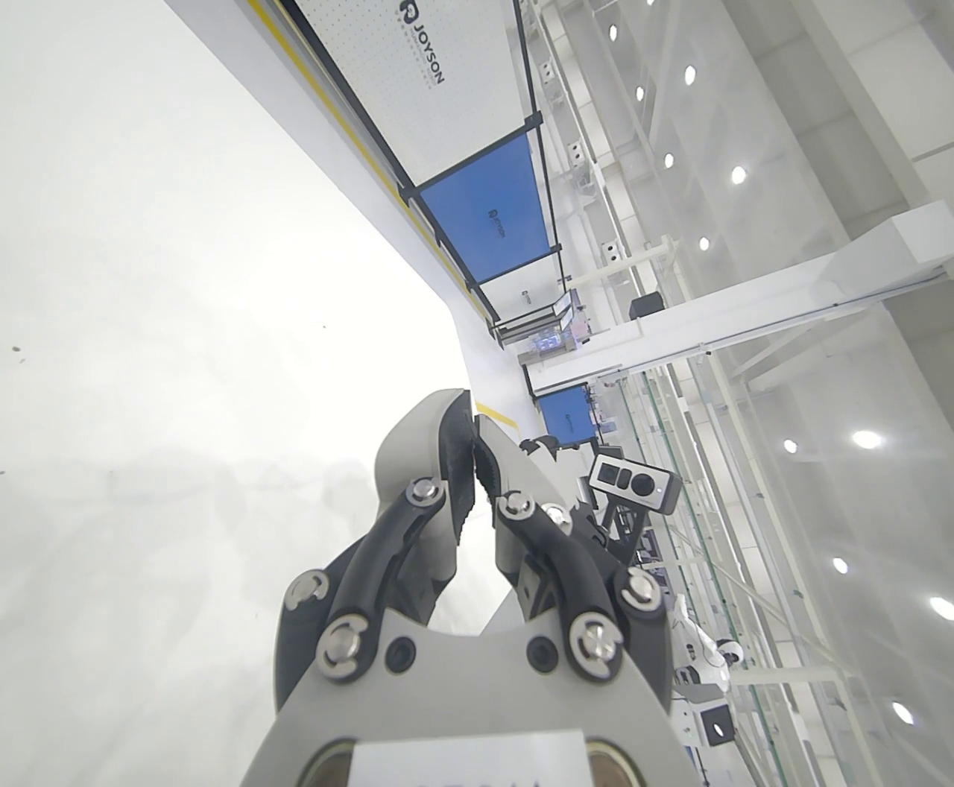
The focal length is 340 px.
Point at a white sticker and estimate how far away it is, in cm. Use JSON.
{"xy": [531, 758], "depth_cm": 4.7}
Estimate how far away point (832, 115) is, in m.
2.24
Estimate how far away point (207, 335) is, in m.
0.21
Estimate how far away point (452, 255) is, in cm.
274.3
